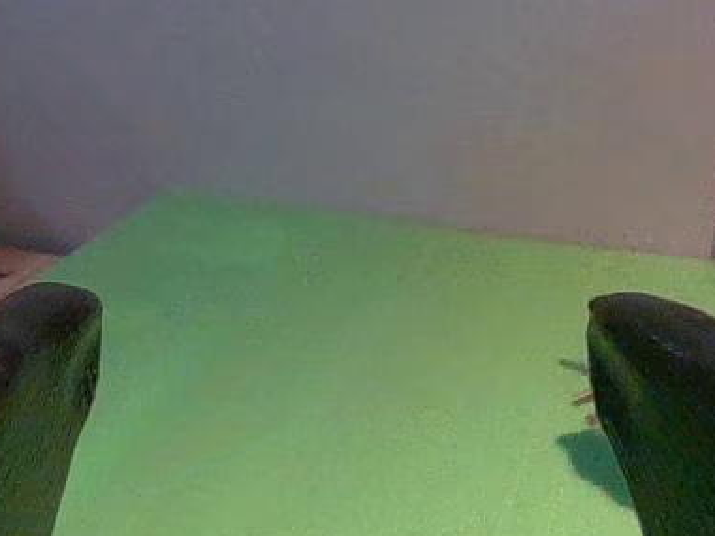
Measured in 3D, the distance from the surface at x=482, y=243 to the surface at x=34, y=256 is 505 mm.
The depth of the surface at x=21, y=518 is 75 mm.
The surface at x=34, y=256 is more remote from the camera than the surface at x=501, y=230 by 200 mm.
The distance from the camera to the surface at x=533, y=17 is 526 mm.
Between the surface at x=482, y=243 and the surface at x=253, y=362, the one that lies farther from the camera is the surface at x=482, y=243.
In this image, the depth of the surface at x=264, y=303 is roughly 571 mm.
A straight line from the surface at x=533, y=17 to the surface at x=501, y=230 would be 171 mm long.
